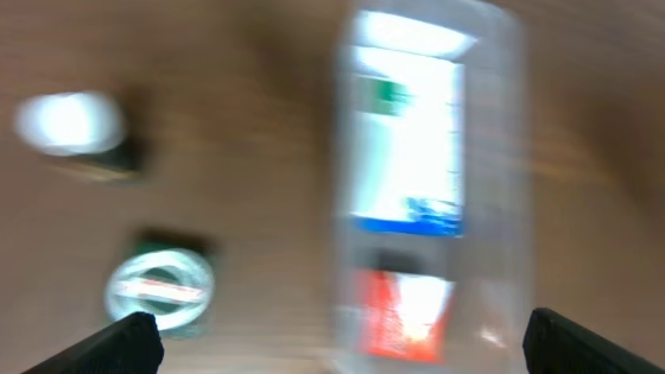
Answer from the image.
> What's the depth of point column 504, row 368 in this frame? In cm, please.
Approximately 37.6 cm.
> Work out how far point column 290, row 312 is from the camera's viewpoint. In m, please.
Approximately 0.325 m.
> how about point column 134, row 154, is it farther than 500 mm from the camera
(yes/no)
no
